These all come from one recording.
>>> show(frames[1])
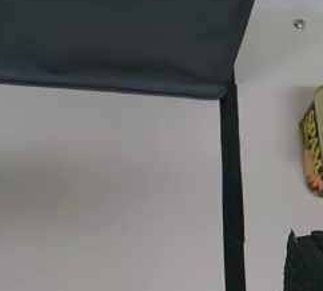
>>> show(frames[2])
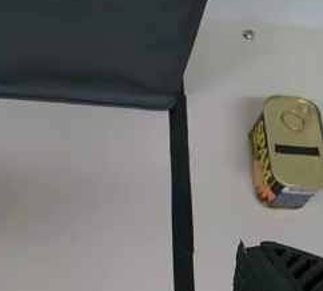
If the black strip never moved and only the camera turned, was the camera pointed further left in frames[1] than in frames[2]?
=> yes
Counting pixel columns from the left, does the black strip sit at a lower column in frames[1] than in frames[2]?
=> no
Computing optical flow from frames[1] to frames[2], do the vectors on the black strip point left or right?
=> left
